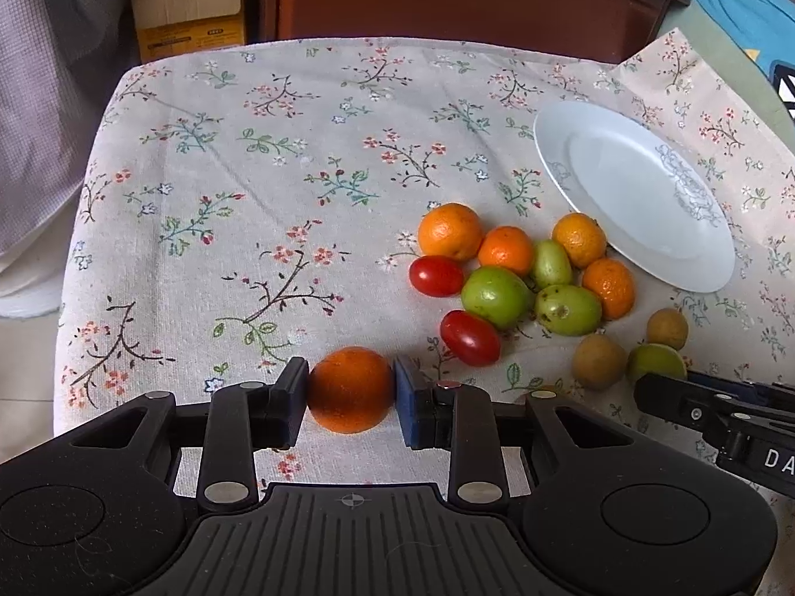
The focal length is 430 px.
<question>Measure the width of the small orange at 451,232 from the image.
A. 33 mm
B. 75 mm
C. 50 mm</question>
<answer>A. 33 mm</answer>
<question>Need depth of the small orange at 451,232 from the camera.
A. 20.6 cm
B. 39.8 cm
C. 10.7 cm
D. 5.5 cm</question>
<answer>A. 20.6 cm</answer>
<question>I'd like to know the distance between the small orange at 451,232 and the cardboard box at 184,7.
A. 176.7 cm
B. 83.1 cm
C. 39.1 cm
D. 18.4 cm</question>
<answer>C. 39.1 cm</answer>
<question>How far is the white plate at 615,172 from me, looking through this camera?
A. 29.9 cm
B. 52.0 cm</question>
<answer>A. 29.9 cm</answer>
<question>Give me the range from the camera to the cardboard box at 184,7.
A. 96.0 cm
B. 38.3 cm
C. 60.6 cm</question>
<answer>B. 38.3 cm</answer>
